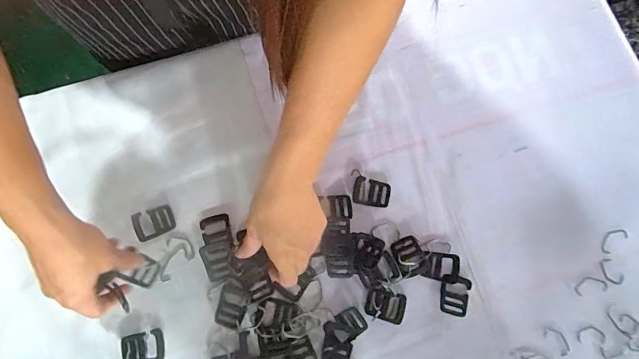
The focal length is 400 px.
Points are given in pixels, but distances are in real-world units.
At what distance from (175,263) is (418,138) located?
0.315m

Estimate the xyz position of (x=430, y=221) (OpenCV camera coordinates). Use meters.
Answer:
(0.129, 0.048, 0.465)

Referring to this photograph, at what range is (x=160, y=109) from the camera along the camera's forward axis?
0.485 meters

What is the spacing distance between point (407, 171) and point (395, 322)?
171 mm

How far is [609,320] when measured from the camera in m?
0.444

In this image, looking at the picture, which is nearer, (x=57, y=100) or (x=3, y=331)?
(x=3, y=331)

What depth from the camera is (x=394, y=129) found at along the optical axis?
0.489 m

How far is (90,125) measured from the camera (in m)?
0.472

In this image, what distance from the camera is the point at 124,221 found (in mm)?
446

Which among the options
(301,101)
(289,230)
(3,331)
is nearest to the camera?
(301,101)

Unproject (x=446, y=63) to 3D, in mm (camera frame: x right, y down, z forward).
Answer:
(161, -147, 512)

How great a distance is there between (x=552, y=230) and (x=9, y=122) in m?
0.531

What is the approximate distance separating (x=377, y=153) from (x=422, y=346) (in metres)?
0.220

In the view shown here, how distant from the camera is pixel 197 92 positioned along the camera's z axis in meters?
0.482

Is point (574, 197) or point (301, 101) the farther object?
point (574, 197)

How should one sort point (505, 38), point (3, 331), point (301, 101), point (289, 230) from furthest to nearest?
point (505, 38)
point (3, 331)
point (289, 230)
point (301, 101)

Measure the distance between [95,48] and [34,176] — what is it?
24.1cm

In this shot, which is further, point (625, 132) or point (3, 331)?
point (625, 132)

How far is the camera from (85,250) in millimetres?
334

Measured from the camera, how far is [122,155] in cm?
47.0

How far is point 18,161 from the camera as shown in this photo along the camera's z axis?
0.292m

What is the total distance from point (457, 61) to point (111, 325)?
508 mm

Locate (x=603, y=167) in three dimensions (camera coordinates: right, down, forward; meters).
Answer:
(0.338, -0.014, 0.479)
